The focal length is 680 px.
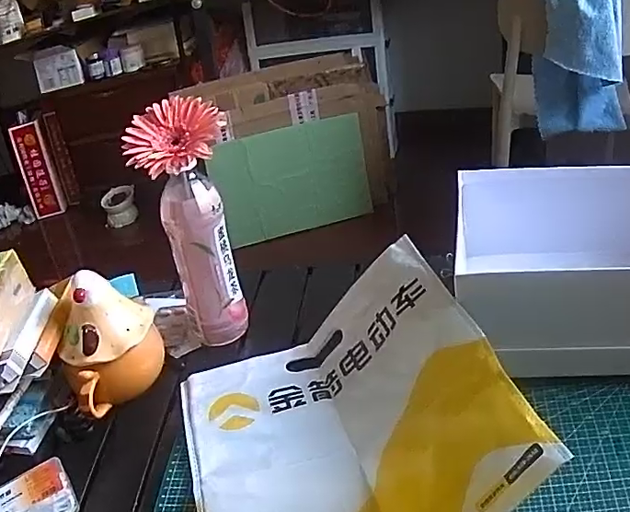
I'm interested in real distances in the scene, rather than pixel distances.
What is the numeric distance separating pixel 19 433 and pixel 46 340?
10.0 centimetres

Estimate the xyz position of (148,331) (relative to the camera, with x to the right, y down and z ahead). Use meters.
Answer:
(-0.172, 0.072, 0.685)

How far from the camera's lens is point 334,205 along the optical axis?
6.633 ft

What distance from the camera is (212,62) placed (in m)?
2.05

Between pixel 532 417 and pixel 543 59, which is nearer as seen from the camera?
pixel 532 417

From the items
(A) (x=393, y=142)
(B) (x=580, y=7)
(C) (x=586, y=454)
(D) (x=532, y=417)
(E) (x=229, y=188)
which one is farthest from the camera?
(A) (x=393, y=142)

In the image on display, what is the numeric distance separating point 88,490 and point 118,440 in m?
0.06

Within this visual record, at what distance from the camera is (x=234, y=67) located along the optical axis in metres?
2.21

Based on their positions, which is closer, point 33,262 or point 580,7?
point 580,7

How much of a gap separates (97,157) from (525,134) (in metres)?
1.44

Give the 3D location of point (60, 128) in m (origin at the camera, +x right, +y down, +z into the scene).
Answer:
(-0.910, -0.473, 2.287)

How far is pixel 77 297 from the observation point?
639 millimetres

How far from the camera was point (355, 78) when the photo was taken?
200.8cm

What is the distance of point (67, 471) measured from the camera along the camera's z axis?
24.58 inches

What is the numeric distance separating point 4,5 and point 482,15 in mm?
1652

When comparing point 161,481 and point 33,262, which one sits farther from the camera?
point 33,262

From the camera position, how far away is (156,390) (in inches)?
27.69

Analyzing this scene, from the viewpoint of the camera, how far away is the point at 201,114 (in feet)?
2.17

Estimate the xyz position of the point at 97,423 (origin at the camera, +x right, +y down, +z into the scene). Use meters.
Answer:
(-0.233, 0.163, 0.679)

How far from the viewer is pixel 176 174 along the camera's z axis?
67.8 cm

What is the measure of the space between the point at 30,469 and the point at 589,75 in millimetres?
1239

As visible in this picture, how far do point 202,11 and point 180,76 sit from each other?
0.30 m

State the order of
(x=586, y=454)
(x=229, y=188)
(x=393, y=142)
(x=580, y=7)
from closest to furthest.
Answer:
(x=586, y=454) → (x=580, y=7) → (x=229, y=188) → (x=393, y=142)
